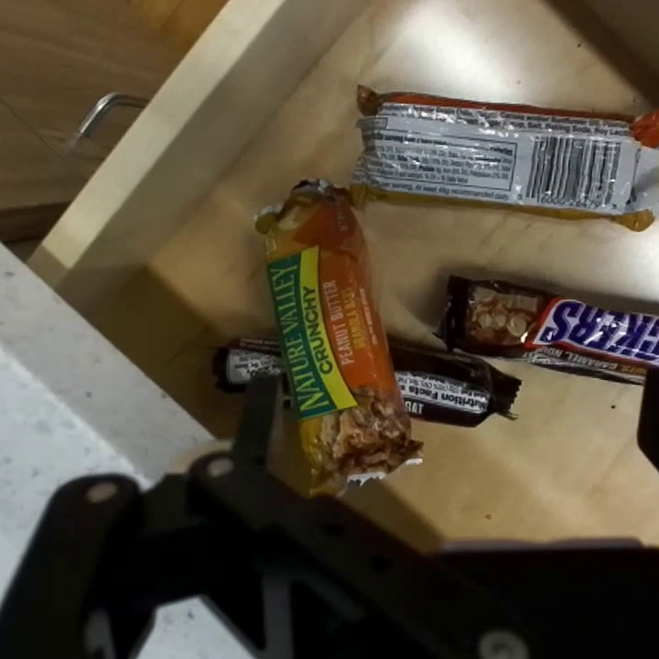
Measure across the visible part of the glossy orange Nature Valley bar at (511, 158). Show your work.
True size ≈ 4.0 cm
Opposite edges: (508, 208), (516, 104)
Size in pixels = √((516 − 508)² + (208 − 104)²) = 104 px
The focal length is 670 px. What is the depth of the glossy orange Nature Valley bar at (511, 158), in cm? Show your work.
Depth = focal length × true size ÷ size in pixels = 670 × 4.0 ÷ 104 = 25.8 cm
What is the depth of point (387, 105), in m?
0.27
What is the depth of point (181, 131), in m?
0.21
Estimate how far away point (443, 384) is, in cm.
28.2
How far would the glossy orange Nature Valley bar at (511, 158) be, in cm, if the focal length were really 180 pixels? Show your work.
Depth = focal length × true size ÷ size in pixels = 180 × 4.0 ÷ 104 = 6.9 cm
